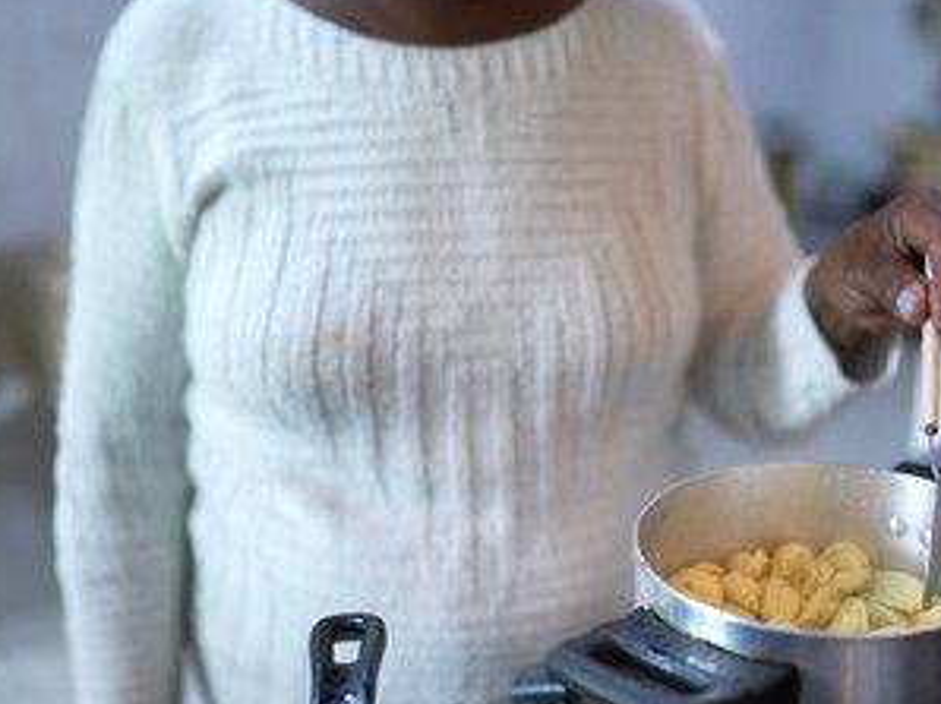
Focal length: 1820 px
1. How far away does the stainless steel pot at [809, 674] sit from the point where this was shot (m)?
0.934 m from the camera.
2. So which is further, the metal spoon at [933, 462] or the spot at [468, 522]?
Looks like the spot at [468, 522].
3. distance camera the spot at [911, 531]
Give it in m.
Roughly 1.083 m.
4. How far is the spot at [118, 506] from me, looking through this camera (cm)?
That's 152.0 cm.
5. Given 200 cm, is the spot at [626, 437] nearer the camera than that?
yes
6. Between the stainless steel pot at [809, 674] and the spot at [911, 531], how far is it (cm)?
Around 17.7 cm.
